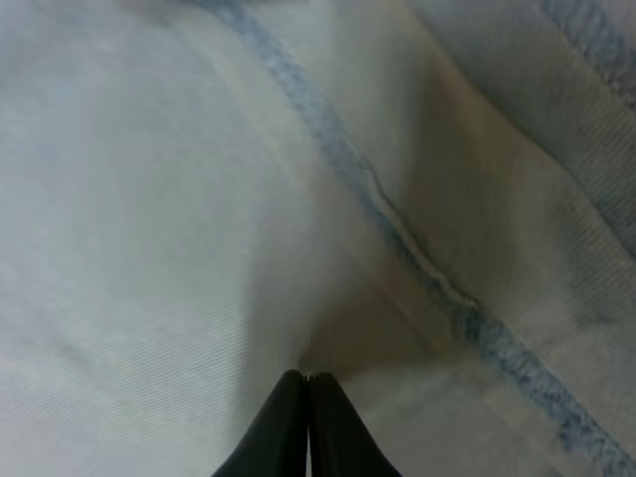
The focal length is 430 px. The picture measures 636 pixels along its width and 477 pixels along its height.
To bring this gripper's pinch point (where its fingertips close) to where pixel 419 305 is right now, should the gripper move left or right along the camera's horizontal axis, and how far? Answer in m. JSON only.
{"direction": "right", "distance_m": 0.025}

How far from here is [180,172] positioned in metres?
0.10

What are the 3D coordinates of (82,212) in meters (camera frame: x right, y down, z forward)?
(-0.058, -0.006, 0.105)

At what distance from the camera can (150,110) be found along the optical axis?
9.4 centimetres

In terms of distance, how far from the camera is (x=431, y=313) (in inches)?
3.68

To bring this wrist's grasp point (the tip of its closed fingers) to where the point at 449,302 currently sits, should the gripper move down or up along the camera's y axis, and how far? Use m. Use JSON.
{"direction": "up", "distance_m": 0.021}

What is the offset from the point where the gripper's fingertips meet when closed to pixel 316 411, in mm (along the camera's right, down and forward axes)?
(2, -5, -21)

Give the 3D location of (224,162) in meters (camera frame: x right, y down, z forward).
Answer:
(-0.021, -0.017, 0.094)

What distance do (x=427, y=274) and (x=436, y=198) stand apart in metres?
0.02

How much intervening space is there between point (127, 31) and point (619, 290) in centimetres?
11.4

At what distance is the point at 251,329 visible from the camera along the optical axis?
103 millimetres

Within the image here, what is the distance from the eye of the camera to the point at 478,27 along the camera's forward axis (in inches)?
3.06

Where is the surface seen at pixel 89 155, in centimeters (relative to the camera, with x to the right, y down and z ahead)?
(-5.4, -2.0, 10.0)

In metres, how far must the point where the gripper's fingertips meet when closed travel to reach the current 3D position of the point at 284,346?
0.01

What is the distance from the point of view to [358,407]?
10.2 cm

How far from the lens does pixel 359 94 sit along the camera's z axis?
0.09 metres

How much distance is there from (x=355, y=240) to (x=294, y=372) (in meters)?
0.03

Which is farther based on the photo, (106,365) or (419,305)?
(106,365)

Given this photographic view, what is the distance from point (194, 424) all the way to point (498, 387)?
78 mm

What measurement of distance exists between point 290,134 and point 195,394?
72mm

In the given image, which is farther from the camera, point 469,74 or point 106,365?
point 106,365

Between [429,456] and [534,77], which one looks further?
[429,456]

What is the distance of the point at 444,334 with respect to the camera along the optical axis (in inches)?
3.70

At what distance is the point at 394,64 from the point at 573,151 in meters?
0.04

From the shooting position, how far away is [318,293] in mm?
97
